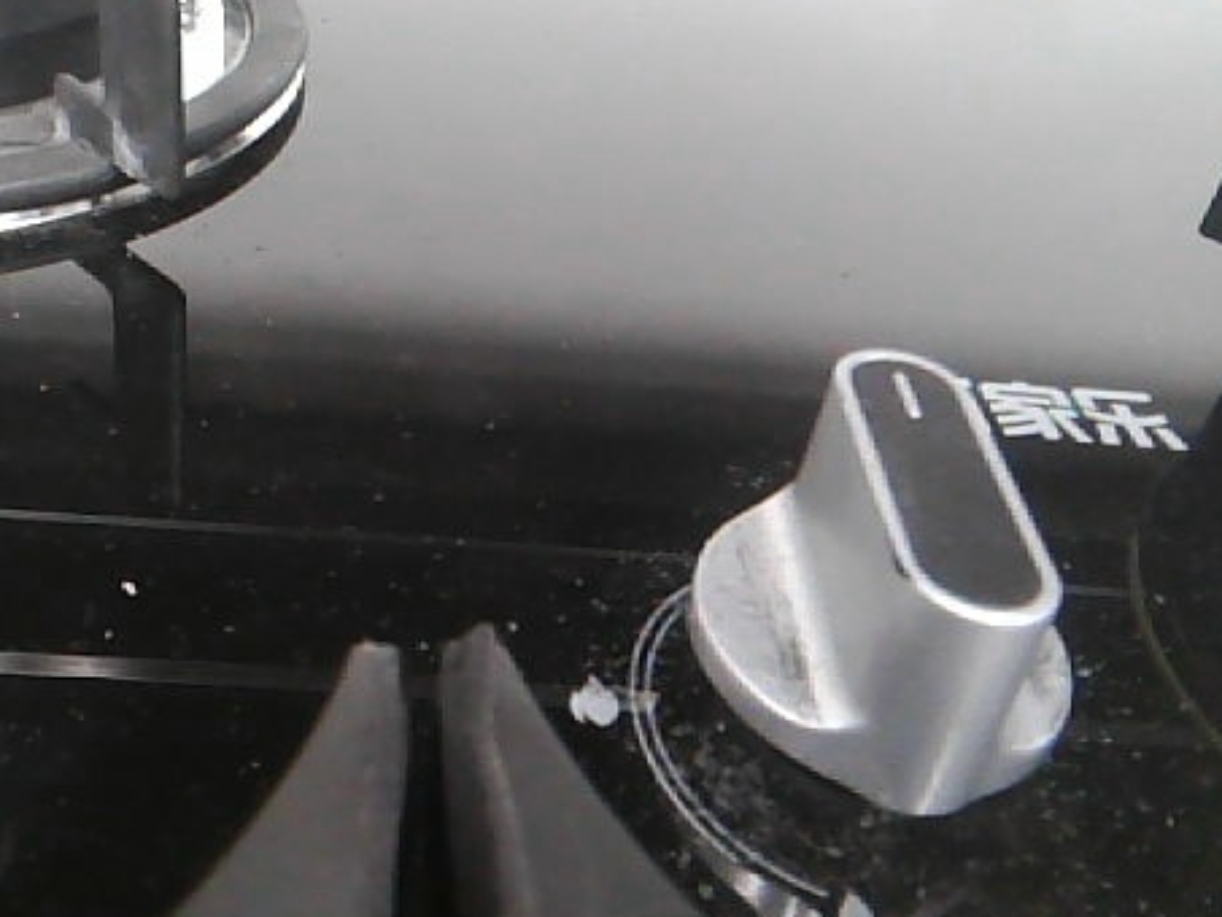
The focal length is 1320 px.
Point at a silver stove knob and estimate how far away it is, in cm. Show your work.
Position in the image: (875, 608)
Edge pixels: (797, 759), (1006, 470)
Size in pixels = √((1006 - 797)² + (759 - 470)²) = 357 px
Physical size ≈ 4.1 cm
Depth = focal length × physical size / size in pixels = 1320 × 4.1 / 357 = 15.2 cm
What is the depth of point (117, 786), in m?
0.155
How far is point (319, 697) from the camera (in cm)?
16.8
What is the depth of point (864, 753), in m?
0.151
